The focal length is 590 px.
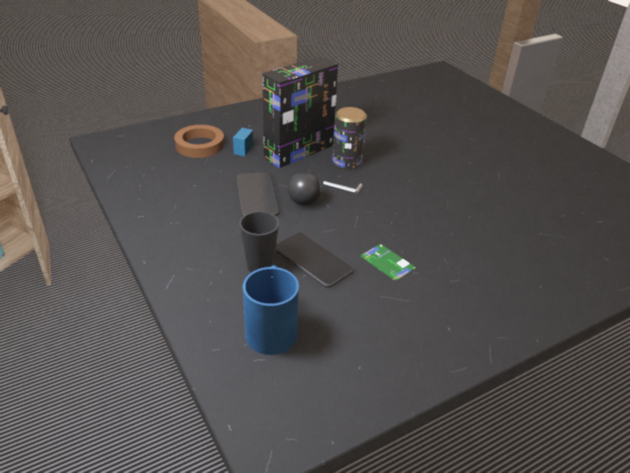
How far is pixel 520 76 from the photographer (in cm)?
239.2

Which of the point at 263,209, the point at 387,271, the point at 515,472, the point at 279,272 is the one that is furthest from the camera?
the point at 515,472

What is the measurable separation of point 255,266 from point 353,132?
401 millimetres

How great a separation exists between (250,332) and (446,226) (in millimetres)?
478

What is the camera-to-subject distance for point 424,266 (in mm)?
1051

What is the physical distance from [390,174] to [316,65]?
0.284 metres

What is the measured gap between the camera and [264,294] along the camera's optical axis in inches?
35.61

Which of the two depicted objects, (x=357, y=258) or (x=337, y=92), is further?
(x=337, y=92)

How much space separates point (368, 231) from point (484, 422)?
881mm

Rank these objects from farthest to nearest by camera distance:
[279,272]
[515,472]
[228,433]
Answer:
1. [515,472]
2. [279,272]
3. [228,433]

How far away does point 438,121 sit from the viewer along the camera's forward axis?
4.917ft

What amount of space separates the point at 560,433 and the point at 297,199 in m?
1.105

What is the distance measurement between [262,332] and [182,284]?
0.213 m

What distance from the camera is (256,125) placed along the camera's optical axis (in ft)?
4.726

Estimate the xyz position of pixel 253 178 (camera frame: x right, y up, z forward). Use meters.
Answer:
(-0.129, 0.122, 1.240)

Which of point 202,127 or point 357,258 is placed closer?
point 357,258

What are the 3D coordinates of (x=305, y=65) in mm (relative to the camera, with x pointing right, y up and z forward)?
(-19, 359, 1236)

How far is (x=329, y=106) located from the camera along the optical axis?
1.299 metres

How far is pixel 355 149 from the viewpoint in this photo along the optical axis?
4.147 feet

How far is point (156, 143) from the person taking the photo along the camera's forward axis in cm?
135.6

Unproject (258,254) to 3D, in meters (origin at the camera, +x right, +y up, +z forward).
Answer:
(-0.094, -0.030, 0.980)

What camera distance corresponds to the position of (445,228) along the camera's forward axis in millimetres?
1144

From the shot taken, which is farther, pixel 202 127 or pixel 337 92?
pixel 337 92
